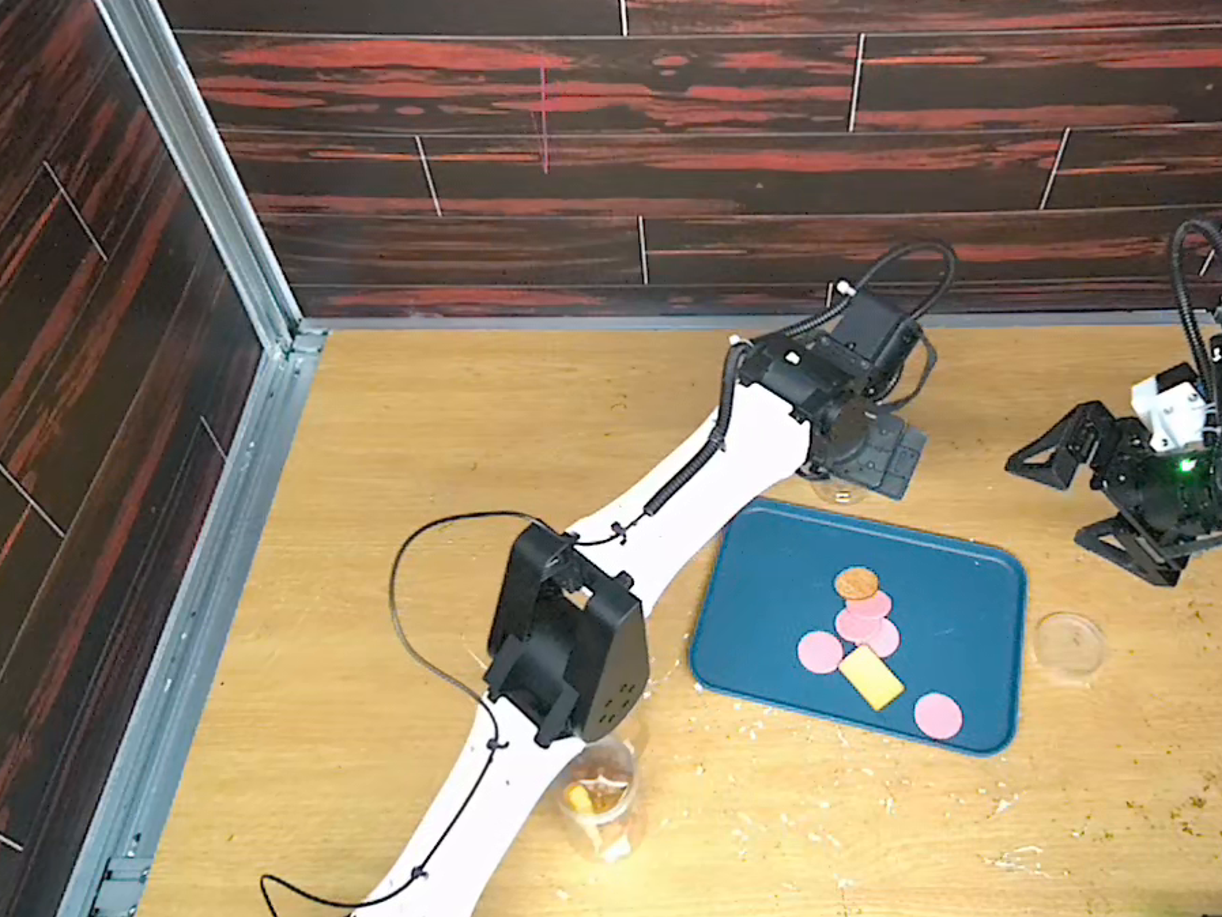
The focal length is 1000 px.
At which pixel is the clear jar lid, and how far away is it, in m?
(1071, 648), 0.956 m
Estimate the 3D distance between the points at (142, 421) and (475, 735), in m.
0.552
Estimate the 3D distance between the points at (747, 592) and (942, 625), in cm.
19.0
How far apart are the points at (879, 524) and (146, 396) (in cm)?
74.0
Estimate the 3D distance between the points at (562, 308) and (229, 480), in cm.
43.3
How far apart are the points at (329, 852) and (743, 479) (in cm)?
49.9
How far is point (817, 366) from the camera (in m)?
0.707
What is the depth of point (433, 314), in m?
1.260
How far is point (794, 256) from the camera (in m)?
1.171
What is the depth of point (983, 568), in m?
1.014
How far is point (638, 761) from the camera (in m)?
0.891
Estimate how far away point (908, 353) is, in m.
0.788
